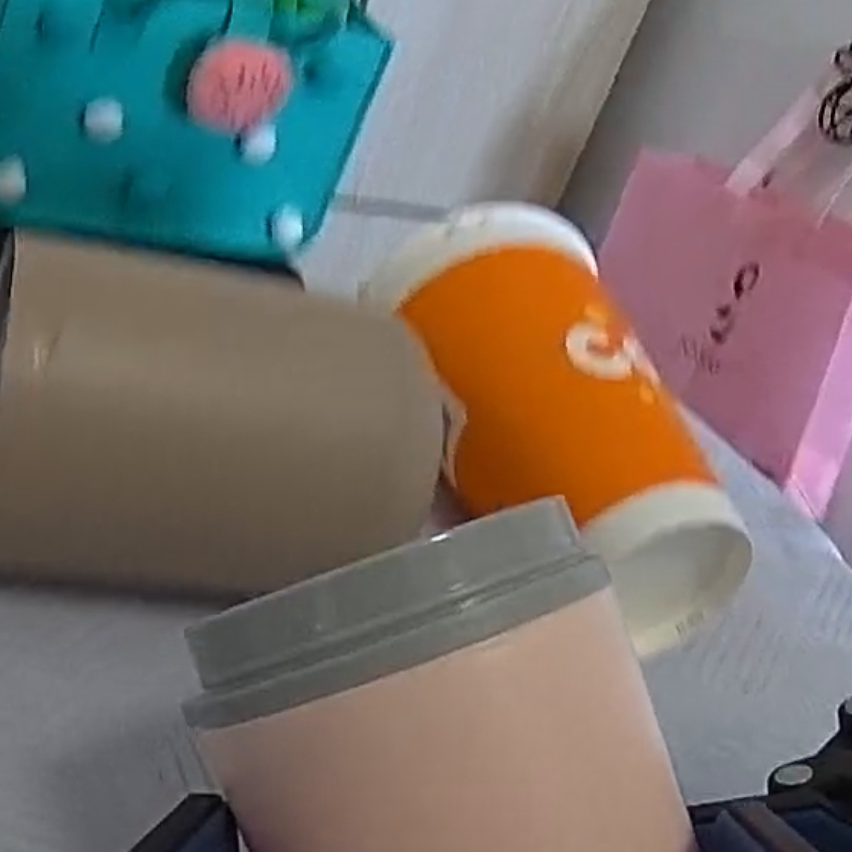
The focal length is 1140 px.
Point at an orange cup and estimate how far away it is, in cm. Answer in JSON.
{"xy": [557, 396], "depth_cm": 31.1}
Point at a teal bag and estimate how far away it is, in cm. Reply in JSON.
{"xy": [151, 93], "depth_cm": 70.8}
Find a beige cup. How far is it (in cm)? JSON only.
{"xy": [431, 740], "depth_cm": 12.9}
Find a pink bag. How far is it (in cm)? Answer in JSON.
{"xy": [759, 300], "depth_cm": 96.5}
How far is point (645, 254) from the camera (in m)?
1.042
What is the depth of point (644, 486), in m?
0.292
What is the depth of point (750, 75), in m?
1.049
